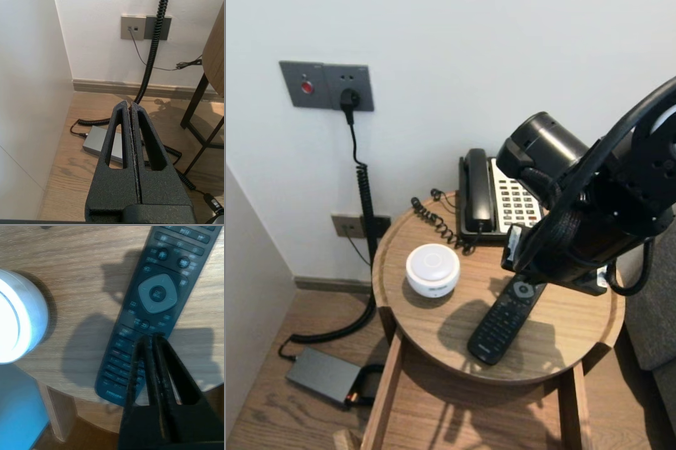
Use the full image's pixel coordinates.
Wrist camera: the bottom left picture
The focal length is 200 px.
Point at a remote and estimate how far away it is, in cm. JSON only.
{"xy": [155, 293], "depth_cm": 16.8}
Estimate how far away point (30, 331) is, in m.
0.18
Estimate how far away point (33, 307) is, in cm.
17.9
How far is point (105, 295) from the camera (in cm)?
20.1
